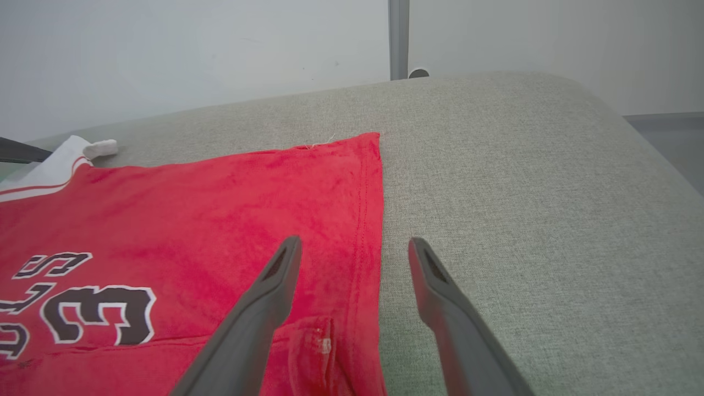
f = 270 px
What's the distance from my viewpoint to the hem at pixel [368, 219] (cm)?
approx. 19.7 cm
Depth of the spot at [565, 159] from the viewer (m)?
approx. 0.223 m
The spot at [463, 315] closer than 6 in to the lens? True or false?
true
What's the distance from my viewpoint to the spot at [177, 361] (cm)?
approx. 14.6 cm
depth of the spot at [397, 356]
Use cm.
approx. 14.6 cm
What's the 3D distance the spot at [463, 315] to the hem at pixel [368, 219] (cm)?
approx. 12.6 cm
